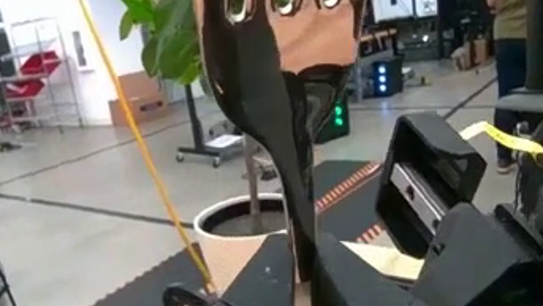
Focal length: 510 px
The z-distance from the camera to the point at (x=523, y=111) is 96.9 cm.
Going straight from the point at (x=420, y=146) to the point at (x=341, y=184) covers 366.3 cm.
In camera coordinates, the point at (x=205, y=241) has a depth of 54.1 cm.
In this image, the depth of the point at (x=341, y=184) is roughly 383.8 cm.
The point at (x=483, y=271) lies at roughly 16.4 cm from the camera.
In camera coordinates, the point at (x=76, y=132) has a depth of 681.1 cm.
